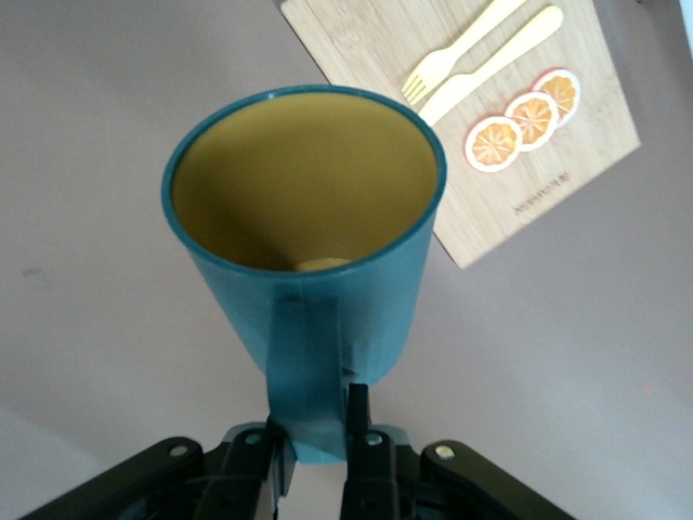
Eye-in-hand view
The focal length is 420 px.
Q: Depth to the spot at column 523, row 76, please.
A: 40.7 cm from the camera.
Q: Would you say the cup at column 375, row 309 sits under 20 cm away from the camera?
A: yes
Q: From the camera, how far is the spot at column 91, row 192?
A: The spot at column 91, row 192 sits about 40.6 cm away.
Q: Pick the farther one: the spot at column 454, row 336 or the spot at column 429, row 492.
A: The spot at column 454, row 336 is farther.
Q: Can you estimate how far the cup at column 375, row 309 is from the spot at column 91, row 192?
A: Close to 39.3 cm.
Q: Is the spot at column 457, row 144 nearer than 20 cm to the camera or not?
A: no
